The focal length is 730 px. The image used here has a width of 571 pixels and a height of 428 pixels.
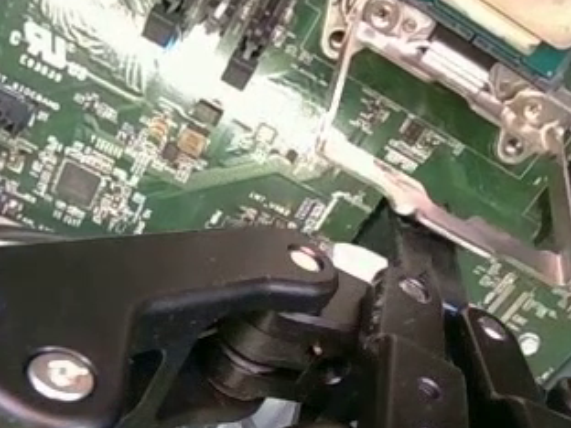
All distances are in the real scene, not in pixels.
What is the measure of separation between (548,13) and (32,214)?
0.506 feet

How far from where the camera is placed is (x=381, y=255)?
14.8cm

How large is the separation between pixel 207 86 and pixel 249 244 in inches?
3.76

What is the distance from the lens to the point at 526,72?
0.603 feet

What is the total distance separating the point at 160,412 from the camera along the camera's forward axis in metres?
0.098

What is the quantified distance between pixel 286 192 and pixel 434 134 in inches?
1.78

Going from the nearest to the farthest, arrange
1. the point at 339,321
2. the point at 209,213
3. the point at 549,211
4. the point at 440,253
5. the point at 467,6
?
the point at 339,321
the point at 440,253
the point at 467,6
the point at 549,211
the point at 209,213

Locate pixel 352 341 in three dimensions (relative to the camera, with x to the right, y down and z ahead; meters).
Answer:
(0.011, 0.021, 0.116)

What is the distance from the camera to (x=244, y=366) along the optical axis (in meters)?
0.108

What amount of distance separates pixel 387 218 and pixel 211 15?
0.066 m

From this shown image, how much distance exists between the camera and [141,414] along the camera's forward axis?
3.69 inches

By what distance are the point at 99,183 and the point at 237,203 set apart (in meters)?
0.039

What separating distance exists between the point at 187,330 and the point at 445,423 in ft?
0.116

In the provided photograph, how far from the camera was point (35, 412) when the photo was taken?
0.065 m

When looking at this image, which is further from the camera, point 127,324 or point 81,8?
point 81,8

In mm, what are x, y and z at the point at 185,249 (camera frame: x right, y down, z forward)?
(-14, 5, 103)

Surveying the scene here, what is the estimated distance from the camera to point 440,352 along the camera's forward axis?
0.363ft

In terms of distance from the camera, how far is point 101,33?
0.641ft

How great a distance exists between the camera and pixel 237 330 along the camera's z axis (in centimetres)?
10.7

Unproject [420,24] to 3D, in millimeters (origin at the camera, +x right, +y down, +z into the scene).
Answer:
(33, -46, 182)

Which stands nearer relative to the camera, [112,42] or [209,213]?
[112,42]

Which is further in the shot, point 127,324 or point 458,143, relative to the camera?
point 458,143

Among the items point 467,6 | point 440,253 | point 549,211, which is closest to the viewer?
point 440,253
